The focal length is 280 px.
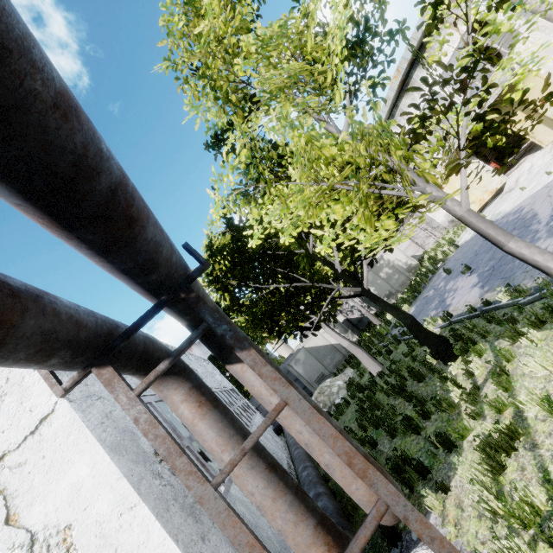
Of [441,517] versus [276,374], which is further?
[441,517]

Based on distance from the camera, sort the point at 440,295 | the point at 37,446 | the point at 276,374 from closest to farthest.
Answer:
the point at 276,374 → the point at 37,446 → the point at 440,295

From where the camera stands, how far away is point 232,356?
165 inches

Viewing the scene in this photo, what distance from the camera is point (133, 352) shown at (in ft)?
10.4

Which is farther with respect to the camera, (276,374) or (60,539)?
(60,539)

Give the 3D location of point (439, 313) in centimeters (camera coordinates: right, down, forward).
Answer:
(707, 159, 1200)

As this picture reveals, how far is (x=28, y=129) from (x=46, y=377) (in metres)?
2.32

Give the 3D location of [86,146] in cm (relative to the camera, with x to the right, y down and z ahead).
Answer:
(-91, -62, 133)

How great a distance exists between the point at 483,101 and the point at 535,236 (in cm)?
878

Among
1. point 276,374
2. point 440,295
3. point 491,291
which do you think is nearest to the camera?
point 276,374

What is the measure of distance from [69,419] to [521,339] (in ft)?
27.7

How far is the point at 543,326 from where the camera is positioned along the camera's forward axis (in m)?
5.85

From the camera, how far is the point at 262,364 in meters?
2.57

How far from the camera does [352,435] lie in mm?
9625

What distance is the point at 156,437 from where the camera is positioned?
2336mm

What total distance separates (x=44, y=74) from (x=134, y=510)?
408 cm

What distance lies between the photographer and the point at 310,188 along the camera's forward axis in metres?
4.29

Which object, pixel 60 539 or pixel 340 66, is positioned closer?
pixel 60 539

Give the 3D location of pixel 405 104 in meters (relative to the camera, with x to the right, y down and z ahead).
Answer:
(9.43, -12.59, 20.19)

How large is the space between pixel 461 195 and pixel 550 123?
714 inches

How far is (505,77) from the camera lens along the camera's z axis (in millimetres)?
14648

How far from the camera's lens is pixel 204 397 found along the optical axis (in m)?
4.03

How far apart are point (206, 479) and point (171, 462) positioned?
317 mm
